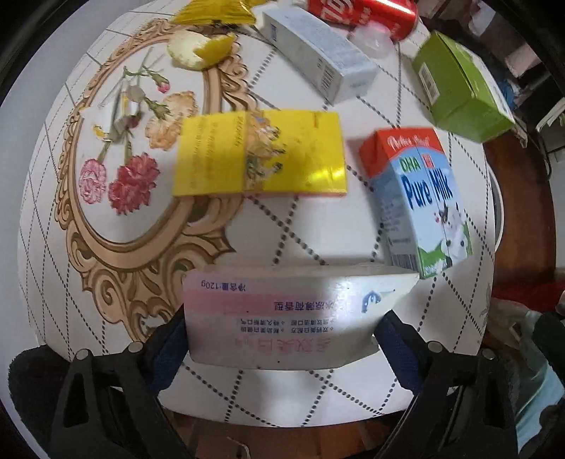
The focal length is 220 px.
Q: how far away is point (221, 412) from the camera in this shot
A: 11.6 cm.
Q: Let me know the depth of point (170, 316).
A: 11.8 cm.
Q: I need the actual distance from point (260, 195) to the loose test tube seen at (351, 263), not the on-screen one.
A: I can't see the loose test tube here.
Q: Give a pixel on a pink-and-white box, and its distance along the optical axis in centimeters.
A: (282, 317), 8.7 cm
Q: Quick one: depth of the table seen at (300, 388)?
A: 12.0 cm.
